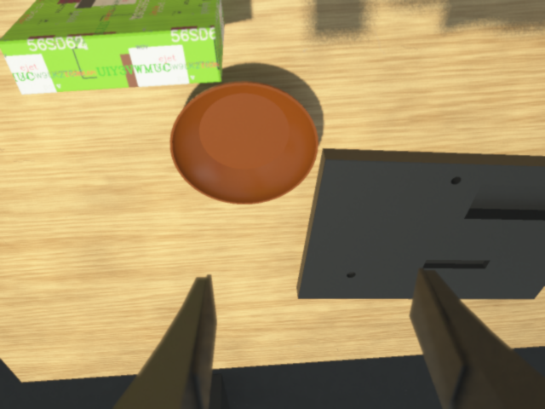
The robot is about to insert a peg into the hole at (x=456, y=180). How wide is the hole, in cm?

0.7 centimeters

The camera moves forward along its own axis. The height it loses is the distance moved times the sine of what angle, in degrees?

47 deg

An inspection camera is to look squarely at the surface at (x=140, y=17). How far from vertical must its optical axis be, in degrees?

90 deg

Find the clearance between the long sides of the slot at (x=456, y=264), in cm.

1.1 centimeters

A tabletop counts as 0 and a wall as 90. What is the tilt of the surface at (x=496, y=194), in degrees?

0 deg

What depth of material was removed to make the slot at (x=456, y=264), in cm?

0.5 centimeters

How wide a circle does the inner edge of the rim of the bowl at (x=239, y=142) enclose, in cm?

8.3 centimeters

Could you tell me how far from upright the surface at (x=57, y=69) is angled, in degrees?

90 deg

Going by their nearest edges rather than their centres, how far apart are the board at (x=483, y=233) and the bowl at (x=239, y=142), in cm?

1.2 centimeters

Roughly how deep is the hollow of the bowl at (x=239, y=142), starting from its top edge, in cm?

1.7 centimeters

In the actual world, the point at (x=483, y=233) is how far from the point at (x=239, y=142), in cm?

19.7 centimeters

